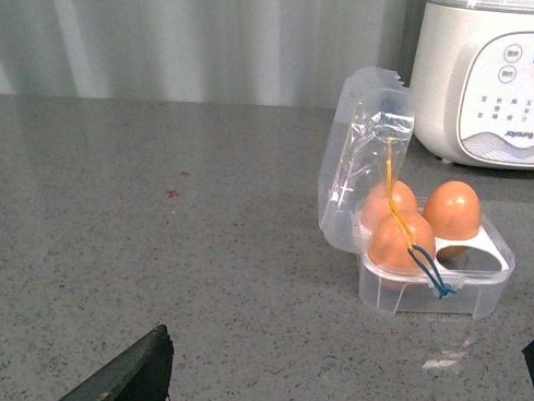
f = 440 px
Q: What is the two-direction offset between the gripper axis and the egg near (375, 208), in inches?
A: right by 1.3 in, down by 1.9 in
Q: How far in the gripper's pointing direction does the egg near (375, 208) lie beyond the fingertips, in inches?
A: 7.2 in
